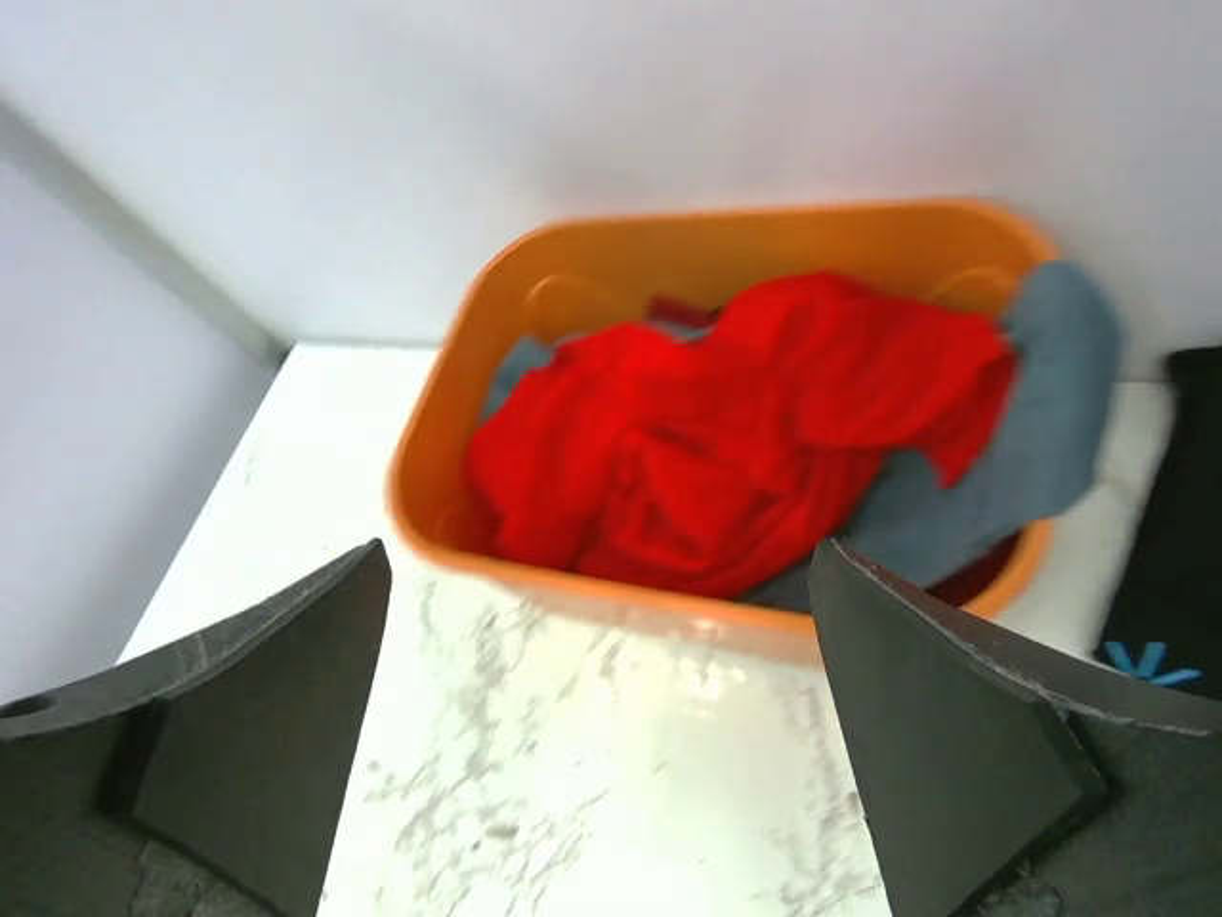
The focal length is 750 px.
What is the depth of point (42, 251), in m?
0.69
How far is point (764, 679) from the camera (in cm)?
50.9
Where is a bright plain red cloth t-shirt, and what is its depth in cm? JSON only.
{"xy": [652, 459], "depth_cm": 39.9}
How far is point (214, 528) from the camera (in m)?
0.78
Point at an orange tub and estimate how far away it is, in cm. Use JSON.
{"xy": [583, 276], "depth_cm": 59.0}
